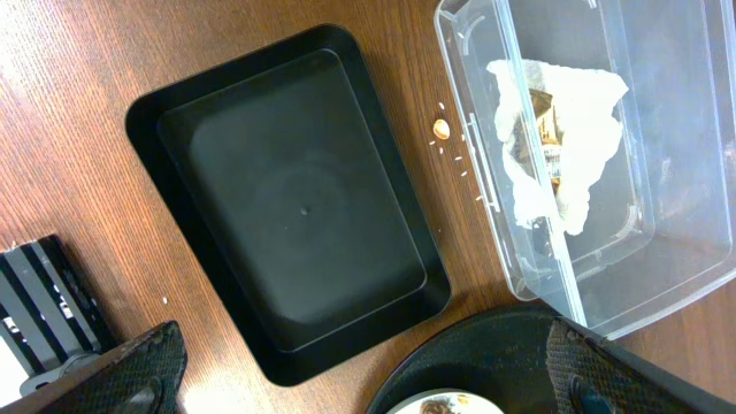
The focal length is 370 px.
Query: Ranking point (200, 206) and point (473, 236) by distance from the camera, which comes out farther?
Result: point (473, 236)
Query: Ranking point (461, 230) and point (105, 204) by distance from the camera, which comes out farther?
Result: point (461, 230)
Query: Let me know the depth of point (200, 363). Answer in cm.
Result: 35
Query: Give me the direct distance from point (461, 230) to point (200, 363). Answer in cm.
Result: 29
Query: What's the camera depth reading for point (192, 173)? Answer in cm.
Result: 32
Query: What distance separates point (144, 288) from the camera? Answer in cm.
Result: 33
